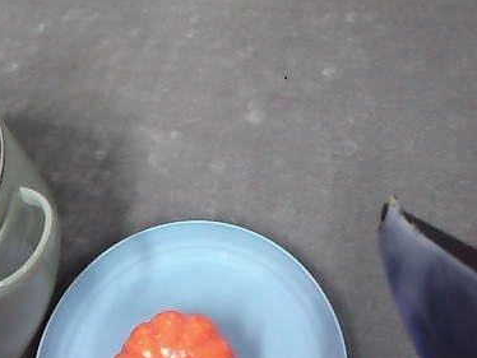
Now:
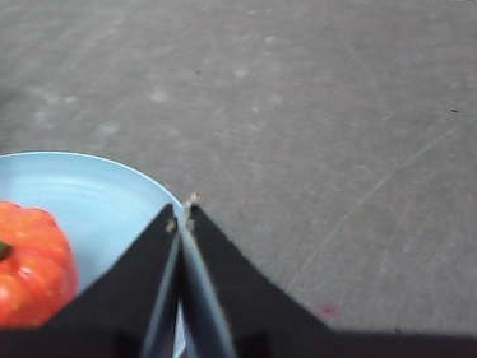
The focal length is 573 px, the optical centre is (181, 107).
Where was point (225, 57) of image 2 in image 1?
[309, 52]
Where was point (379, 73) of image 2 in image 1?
[470, 48]
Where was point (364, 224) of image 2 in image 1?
hidden
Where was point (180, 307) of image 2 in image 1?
on the gripper
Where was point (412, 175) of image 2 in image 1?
out of view
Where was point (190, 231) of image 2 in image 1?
on the gripper
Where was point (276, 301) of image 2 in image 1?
on the gripper
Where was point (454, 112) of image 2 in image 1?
out of view
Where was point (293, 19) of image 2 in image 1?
out of view
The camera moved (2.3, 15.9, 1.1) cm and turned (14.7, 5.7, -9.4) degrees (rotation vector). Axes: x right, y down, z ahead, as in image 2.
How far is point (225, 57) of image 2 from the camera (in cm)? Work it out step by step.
Match in image 1: (309, 52)
Lens distortion: small
Without the rotation = (309, 52) rotated by (-14.7, -5.7, 9.4) degrees = (247, 216)
Shift in y = 216 − 57 = 159 px
Pixels from centre = 216 − 107 = 109 px
Depth = (focal length × move down − pixels from centre × move ahead) ÷ shift = (573 × 15.9 − 109 × 1.1) ÷ 159 = (9110.7 − 119.9) ÷ 159 = 8990.8 ÷ 159 = 56.5 cm
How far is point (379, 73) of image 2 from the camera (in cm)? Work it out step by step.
Match in image 1: (470, 48)
Lens distortion: small
Without the rotation = (470, 48) rotated by (-14.7, -5.7, 9.4) degrees = (399, 237)
Shift in y = 237 − 73 = 164 px
Pixels from centre = 237 − 107 = 130 px
Depth = (focal length × move down − pixels from centre × move ahead) ÷ shift = (573 × 15.9 − 130 × 1.1) ÷ 164 = (9110.7 − 143) ÷ 164 = 8967.7 ÷ 164 = 54.7 cm
